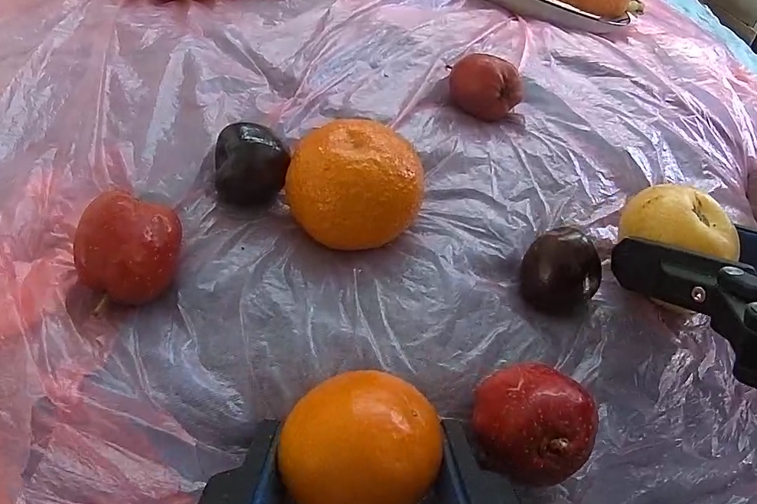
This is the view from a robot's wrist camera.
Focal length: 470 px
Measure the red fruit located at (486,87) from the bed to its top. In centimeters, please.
Approximately 1.7 cm.
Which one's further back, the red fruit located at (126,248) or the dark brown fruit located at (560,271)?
The dark brown fruit.
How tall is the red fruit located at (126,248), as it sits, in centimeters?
Approximately 2.4 cm.
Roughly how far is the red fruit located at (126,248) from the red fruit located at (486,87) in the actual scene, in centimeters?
Approximately 15.9 cm.
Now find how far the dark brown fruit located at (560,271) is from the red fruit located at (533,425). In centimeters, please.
Approximately 6.0 cm.
